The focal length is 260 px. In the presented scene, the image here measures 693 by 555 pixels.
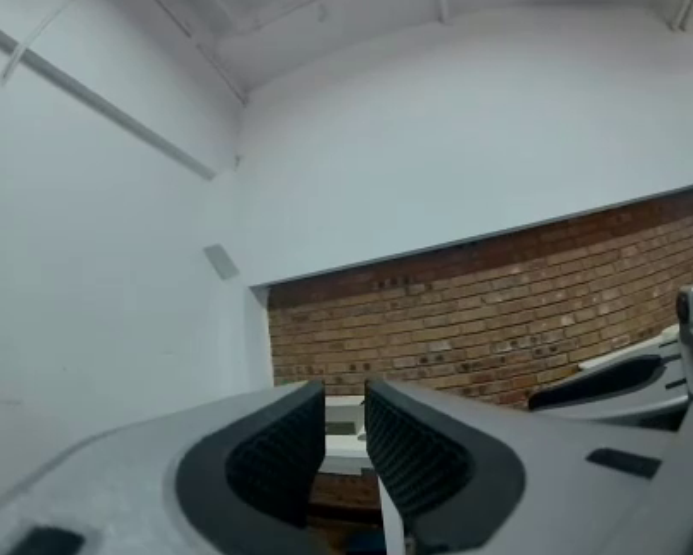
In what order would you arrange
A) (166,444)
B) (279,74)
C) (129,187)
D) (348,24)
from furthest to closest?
(279,74)
(348,24)
(129,187)
(166,444)

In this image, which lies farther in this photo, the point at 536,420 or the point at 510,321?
the point at 510,321

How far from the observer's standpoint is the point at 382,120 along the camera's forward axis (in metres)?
1.338

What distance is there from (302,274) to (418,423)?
1317mm

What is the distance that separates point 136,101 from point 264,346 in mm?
1537

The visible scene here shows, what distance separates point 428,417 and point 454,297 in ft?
4.085

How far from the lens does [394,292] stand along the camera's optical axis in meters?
1.326

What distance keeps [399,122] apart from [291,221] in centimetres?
84.8

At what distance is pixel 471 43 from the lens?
1.219 m

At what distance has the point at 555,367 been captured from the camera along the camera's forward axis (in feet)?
3.233

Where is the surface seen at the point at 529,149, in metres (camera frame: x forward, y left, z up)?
(1.027, -0.913, 0.612)

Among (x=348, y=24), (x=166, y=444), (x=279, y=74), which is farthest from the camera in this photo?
(x=279, y=74)

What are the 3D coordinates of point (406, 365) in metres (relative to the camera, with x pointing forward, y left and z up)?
(1.243, -0.296, -0.440)

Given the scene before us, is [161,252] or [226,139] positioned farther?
[226,139]

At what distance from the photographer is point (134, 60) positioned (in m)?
0.854

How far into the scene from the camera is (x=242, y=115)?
1.801 m

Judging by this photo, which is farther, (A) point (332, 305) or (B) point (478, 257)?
(A) point (332, 305)

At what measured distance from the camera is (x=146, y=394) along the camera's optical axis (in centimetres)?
88.3

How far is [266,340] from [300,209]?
2.649 ft

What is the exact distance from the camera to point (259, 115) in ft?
5.679

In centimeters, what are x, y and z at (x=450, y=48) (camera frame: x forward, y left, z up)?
(126.3, -70.8, 149.8)

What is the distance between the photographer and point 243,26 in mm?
1305

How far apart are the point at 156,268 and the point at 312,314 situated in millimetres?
853
